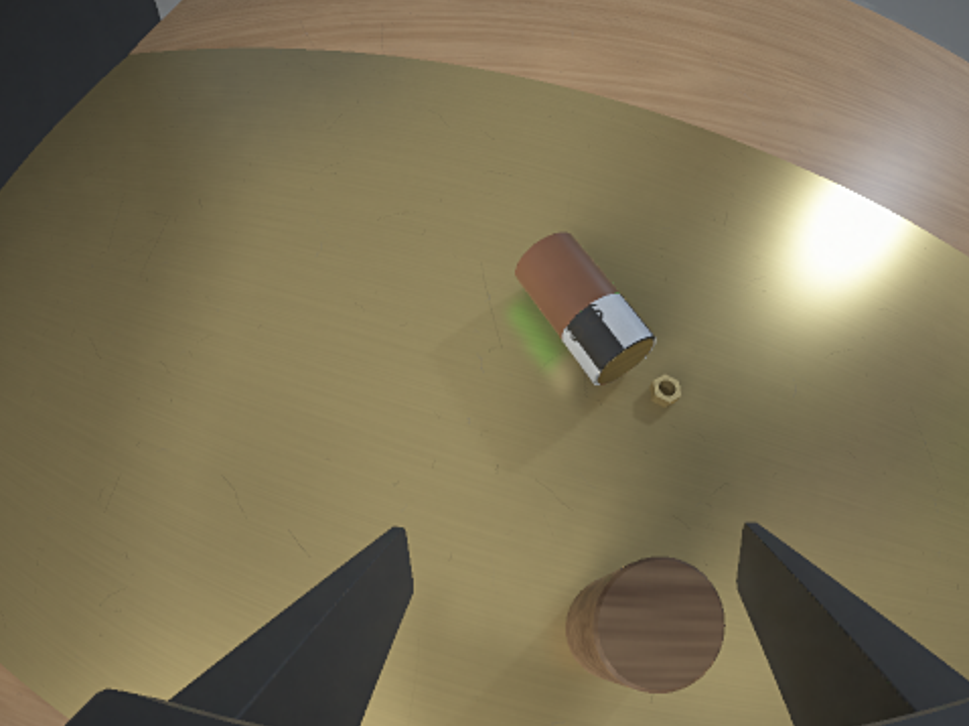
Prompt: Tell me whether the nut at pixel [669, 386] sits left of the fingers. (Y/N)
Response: N

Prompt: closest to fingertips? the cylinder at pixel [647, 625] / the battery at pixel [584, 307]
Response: the cylinder

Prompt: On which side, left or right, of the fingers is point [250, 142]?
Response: left

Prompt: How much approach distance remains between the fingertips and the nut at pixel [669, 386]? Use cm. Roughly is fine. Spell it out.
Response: nine centimetres

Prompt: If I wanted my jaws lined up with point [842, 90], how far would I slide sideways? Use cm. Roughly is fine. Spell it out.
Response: twenty-one centimetres right

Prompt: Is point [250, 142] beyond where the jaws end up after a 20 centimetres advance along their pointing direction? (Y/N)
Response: N

